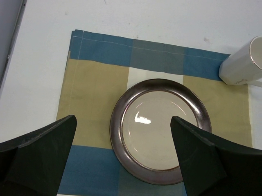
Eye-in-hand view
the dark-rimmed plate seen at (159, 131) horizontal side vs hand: Right.
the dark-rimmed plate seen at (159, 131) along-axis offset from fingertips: 9.2 cm.
